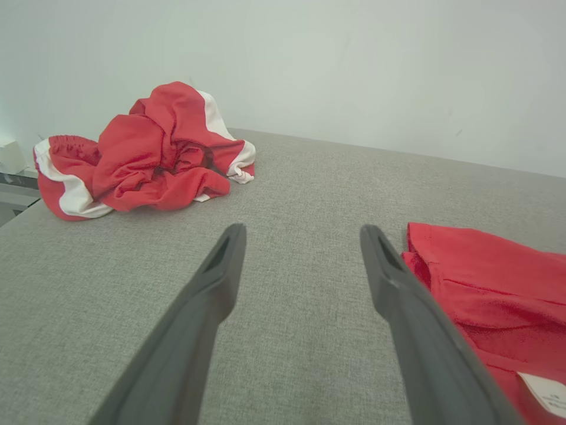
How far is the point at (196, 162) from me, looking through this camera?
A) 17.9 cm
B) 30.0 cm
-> B
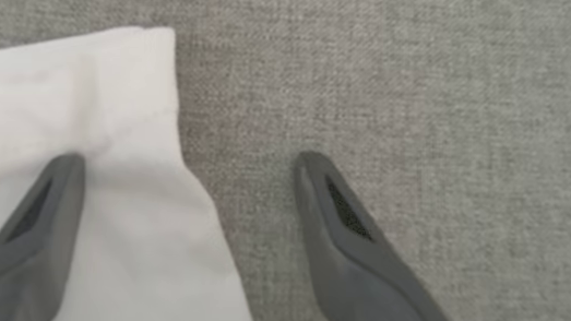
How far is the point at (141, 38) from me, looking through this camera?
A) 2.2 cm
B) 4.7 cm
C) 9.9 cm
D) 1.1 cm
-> C
